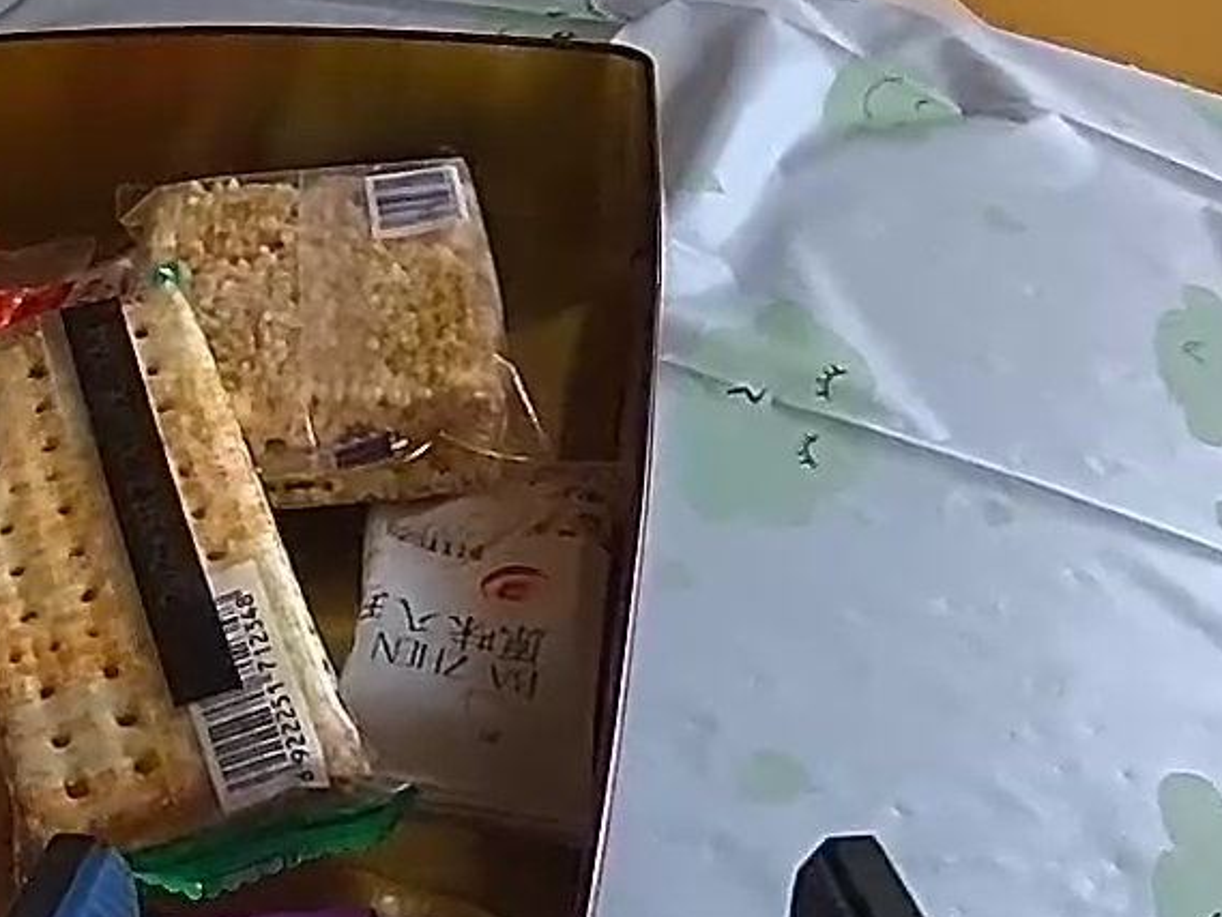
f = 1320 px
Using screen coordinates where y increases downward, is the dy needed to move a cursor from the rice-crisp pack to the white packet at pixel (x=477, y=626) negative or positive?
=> Positive
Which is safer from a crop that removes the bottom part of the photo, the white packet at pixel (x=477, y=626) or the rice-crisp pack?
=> The rice-crisp pack
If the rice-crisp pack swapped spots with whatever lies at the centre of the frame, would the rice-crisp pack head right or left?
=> Right
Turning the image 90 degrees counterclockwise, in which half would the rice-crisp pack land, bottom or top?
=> Bottom
